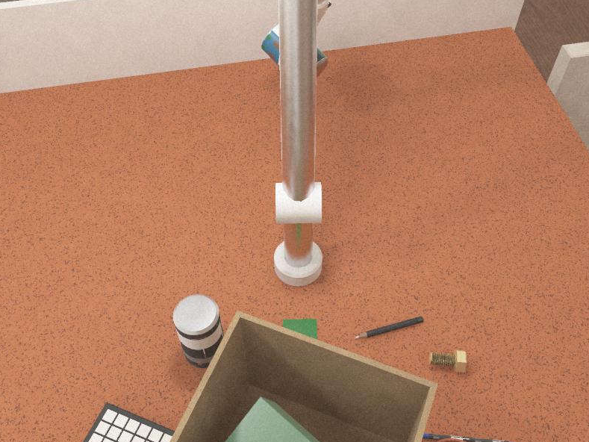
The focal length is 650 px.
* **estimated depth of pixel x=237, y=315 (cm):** 81.9
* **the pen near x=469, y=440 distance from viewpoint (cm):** 93.7
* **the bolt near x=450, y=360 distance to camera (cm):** 99.5
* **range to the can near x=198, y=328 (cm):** 91.6
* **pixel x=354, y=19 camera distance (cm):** 140.7
